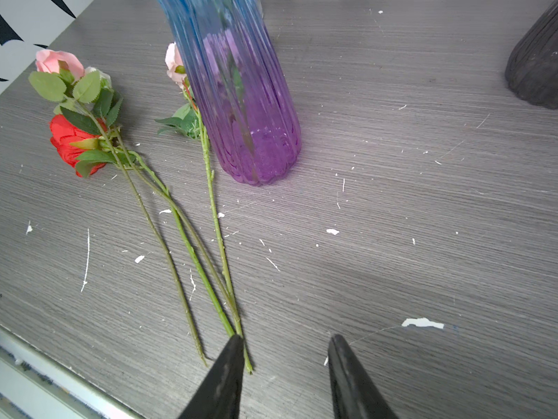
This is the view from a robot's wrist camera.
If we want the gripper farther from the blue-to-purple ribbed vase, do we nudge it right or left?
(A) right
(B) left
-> (A) right
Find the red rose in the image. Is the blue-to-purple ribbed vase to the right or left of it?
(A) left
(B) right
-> (B) right
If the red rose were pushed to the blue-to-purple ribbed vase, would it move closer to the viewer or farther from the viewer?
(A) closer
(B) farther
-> (A) closer
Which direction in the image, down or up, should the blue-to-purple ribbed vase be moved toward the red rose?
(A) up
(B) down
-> (B) down
